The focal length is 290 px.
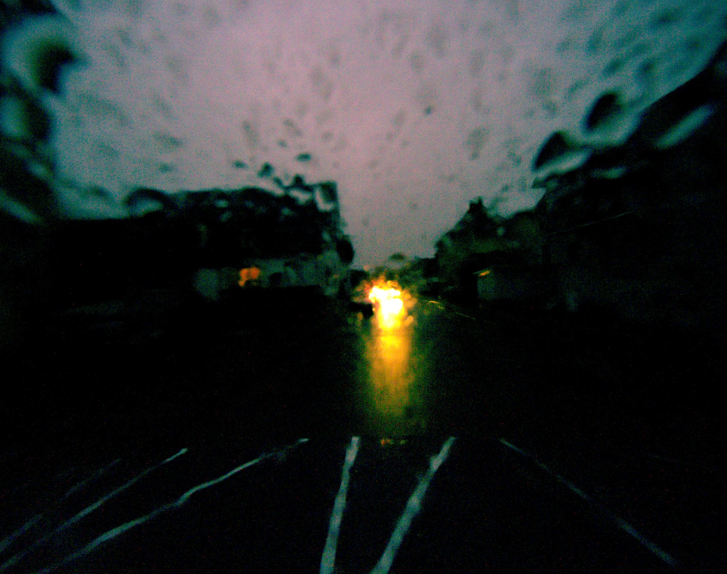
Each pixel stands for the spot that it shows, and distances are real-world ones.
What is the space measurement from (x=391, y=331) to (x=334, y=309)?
11.3 meters

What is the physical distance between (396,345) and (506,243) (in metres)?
30.9

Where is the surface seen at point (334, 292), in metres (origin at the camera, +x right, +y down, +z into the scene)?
(-2.49, 0.54, 24.41)

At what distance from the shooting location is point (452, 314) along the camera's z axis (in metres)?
18.3

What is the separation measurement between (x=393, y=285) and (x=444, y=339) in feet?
223

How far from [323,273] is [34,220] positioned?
14267mm

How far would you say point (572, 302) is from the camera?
13.0m

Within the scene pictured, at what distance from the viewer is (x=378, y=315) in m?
18.2

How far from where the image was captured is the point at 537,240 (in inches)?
689

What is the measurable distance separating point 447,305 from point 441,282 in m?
19.1

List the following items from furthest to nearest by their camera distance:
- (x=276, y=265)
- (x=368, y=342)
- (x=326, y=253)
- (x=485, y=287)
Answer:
1. (x=326, y=253)
2. (x=276, y=265)
3. (x=485, y=287)
4. (x=368, y=342)

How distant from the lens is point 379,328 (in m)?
12.5

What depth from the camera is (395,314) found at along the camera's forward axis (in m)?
19.1

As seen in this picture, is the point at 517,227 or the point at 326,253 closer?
the point at 326,253

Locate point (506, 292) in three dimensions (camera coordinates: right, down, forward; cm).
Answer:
(755, 29, 1539)

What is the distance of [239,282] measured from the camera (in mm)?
19416

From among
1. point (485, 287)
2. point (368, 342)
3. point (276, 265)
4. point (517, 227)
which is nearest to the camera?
point (368, 342)

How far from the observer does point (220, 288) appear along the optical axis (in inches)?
653

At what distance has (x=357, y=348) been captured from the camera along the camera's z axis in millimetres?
8496

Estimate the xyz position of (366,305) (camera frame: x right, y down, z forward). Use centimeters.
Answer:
(20, 126, 1894)

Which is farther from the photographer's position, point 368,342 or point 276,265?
point 276,265

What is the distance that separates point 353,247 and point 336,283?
22.6 m

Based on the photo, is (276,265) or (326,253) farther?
(326,253)
